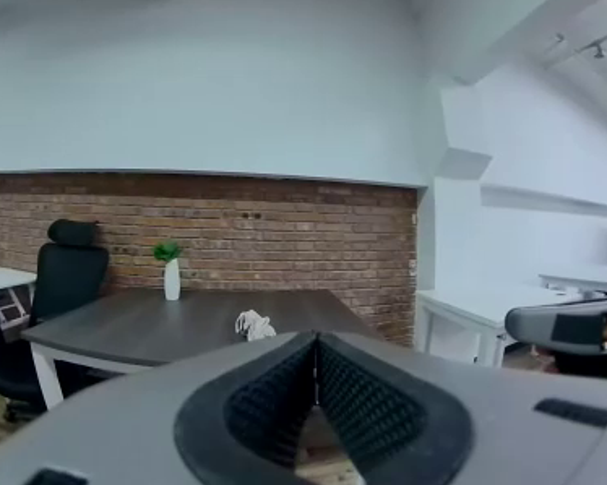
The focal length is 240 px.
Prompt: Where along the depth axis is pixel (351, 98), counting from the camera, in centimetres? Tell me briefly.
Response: Seen from the camera, pixel (351, 98) lies at a depth of 136.0 cm.

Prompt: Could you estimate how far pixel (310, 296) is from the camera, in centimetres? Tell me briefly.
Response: Pixel (310, 296) appears at a camera distance of 135.9 cm.

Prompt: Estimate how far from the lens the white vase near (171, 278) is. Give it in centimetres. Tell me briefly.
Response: The range from the camera to the white vase near (171, 278) is 114.2 cm.

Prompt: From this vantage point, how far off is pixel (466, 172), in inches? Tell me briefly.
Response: In camera coordinates, pixel (466, 172) has a depth of 55.7 in.

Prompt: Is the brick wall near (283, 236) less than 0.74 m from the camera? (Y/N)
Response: N

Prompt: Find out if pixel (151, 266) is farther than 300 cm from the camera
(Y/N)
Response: N

